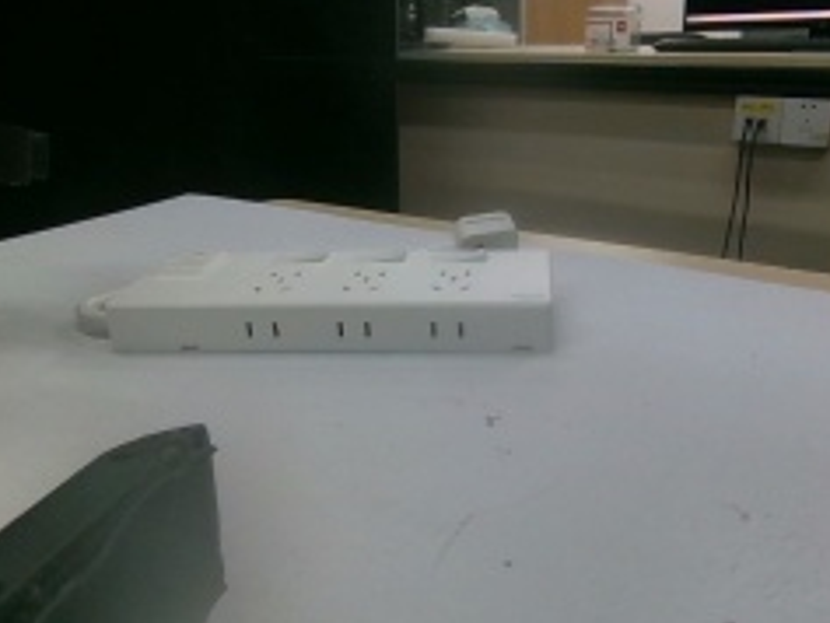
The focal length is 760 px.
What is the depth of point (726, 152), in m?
1.469
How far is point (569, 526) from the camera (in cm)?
23.6
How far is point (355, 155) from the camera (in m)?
1.362
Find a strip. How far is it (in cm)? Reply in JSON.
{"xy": [330, 302], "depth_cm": 35.3}
